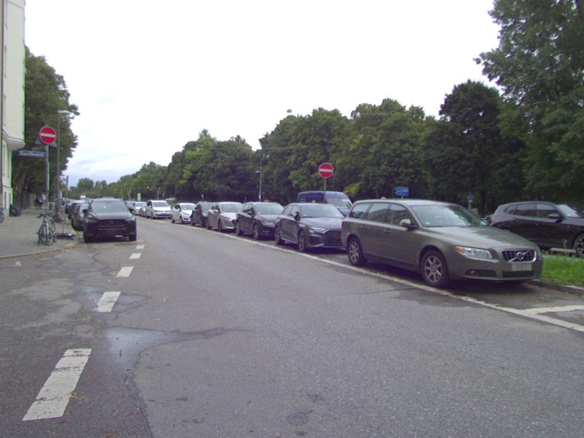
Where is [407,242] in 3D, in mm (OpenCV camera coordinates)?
(2120, 417, 8840)

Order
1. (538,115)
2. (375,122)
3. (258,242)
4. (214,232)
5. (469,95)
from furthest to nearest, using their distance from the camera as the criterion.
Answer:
1. (375,122)
2. (469,95)
3. (538,115)
4. (214,232)
5. (258,242)

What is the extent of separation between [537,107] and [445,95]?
1313 centimetres

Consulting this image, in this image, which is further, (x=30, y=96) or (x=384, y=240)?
(x=30, y=96)

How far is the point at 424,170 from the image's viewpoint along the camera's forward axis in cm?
5658

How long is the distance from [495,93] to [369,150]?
20.1 metres

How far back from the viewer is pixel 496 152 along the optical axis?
5660 centimetres

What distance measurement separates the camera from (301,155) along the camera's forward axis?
3061 inches

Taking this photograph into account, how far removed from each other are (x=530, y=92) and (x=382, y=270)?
3825cm

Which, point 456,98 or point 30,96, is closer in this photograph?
point 30,96

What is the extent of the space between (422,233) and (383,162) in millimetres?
54794

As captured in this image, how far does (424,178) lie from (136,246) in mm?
50250

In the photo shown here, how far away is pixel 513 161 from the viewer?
48492mm

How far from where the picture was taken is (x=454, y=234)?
7899 mm

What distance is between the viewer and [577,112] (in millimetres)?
36980

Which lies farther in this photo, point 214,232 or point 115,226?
point 214,232

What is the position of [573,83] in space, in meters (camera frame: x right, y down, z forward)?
(23.63, -11.17, 40.68)

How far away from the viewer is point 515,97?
1712 inches

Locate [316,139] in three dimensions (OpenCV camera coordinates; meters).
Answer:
(3.85, -12.59, 76.62)

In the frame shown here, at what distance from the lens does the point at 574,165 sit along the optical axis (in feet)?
127

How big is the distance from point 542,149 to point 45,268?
44.9 meters

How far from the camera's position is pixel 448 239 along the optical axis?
26.0 feet

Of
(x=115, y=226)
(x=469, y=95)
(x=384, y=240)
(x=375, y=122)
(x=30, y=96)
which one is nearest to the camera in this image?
(x=384, y=240)
